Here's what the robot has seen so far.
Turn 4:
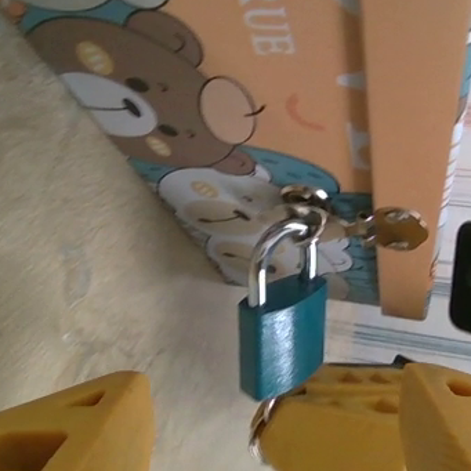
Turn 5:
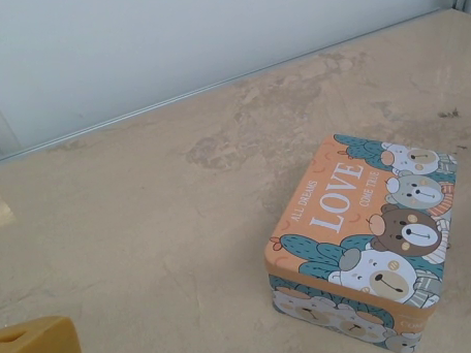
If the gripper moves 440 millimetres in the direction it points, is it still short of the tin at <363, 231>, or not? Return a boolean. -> False
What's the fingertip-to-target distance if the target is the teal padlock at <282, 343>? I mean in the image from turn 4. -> Approximately 28 millimetres.
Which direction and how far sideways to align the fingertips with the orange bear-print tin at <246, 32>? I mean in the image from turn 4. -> Left: 6 millimetres.
